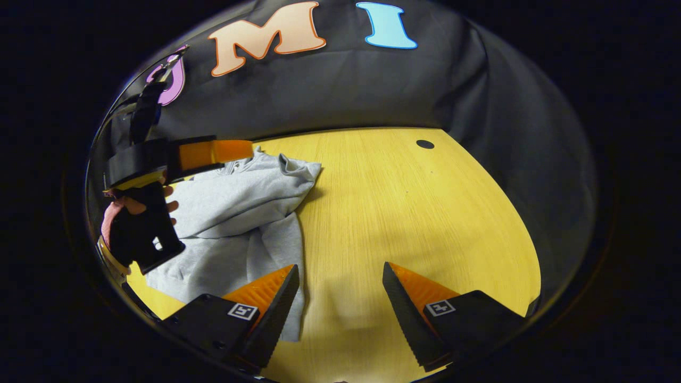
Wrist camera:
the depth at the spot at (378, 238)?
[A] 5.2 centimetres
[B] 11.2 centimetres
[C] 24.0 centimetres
C
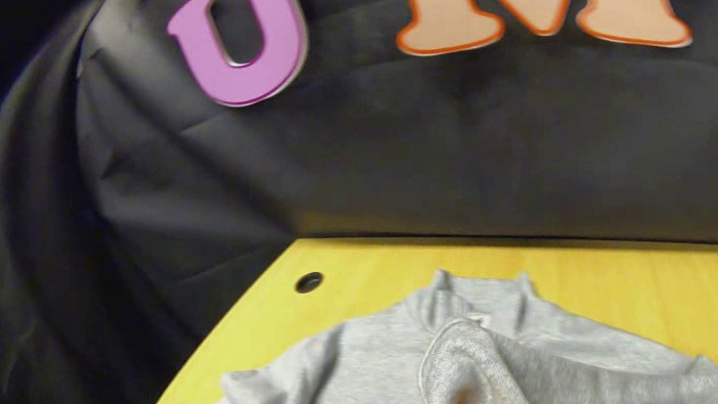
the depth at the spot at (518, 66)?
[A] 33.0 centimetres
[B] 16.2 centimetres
A
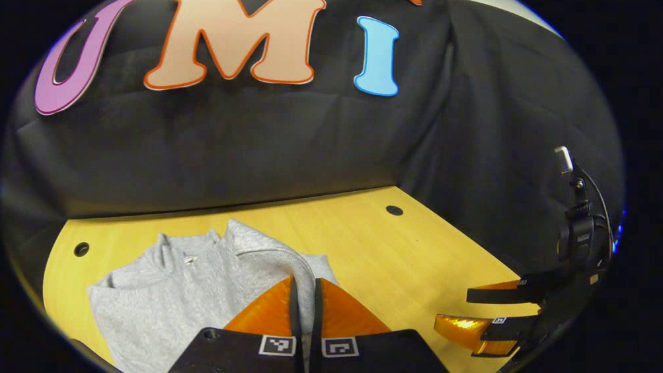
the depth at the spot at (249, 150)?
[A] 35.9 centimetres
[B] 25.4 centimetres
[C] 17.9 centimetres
A
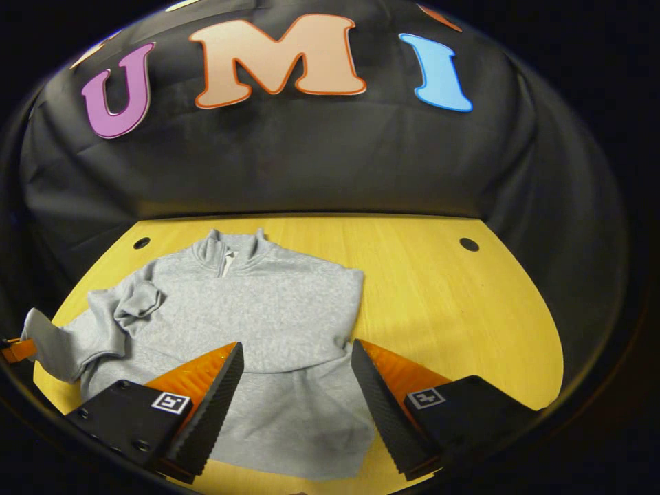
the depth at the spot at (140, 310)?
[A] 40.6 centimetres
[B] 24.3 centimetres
B
